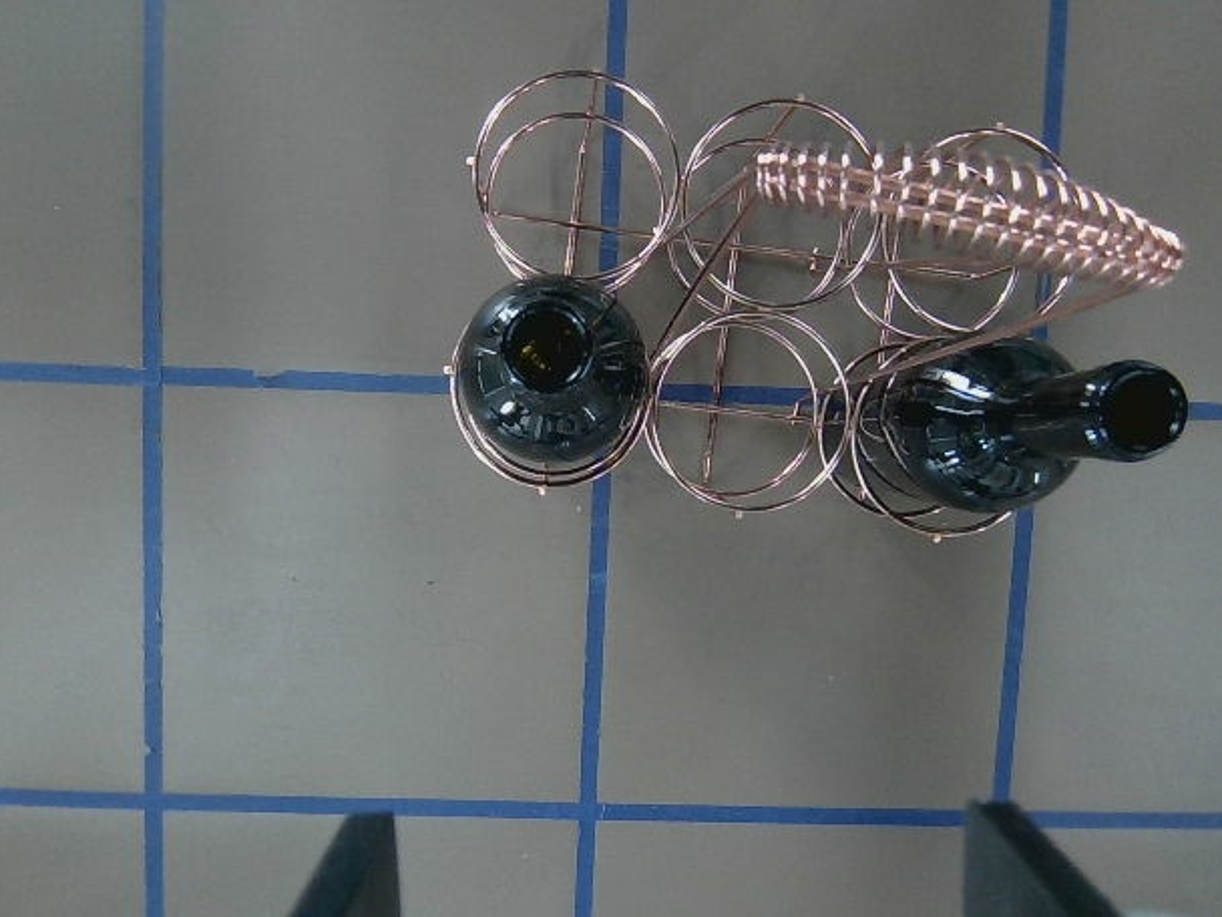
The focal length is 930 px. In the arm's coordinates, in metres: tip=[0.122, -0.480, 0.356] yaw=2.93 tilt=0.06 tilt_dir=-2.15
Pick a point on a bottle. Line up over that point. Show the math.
Bottle: at (549, 362)
Going straight down, the gripper lands at: (616, 562)
Gap right in the picture ≈ -0.024 m
Gap up in the picture ≈ 0.088 m
Picture right, in the arm's axes = (cos(yaw), sin(yaw)) = (cos(2.93), sin(2.93)) = (-0.978, 0.210)
Picture up, in the arm's axes = (-sin(yaw), cos(yaw)) = (-0.210, -0.978)
Move = gap right · picture right + gap up · picture up = -0.024 · (-0.978, 0.210) + 0.088 · (-0.210, -0.978) = (0.005, -0.091) m
Target = tip + move = (0.122, -0.480) + (0.005, -0.091) = (0.127, -0.571) m
Distance to move = √(0.005² + (-0.091)²) = 0.091 m
Lined up to begin with (within 0.02 m)? 0.091 ≥ 0.02, so no
